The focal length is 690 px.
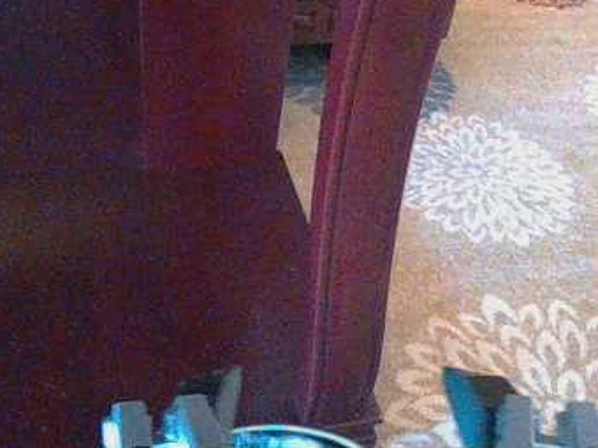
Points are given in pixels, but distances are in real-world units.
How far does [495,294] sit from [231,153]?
1.329ft

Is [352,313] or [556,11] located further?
[556,11]

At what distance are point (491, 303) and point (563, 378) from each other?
13.4cm

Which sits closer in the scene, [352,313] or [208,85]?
[352,313]

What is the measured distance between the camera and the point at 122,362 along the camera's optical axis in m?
0.701

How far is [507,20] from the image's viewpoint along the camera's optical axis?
5.188 ft

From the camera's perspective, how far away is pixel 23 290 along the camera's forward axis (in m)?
0.747

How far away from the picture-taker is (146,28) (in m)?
0.786

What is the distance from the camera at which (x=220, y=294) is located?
77.8 cm

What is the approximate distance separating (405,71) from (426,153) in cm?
69.1

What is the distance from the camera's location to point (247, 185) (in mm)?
915

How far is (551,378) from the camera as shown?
0.841 meters

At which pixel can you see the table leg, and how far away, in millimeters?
[371,122], 501 millimeters

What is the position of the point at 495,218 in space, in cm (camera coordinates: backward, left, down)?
(-105.0, -30.1, -0.8)

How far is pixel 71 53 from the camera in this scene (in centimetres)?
78.7

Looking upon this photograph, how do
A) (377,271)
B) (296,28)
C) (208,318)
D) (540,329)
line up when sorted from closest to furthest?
1. (377,271)
2. (208,318)
3. (540,329)
4. (296,28)

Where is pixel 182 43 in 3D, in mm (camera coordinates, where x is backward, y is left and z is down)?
(-807, 136, -212)

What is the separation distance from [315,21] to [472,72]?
14.45 inches
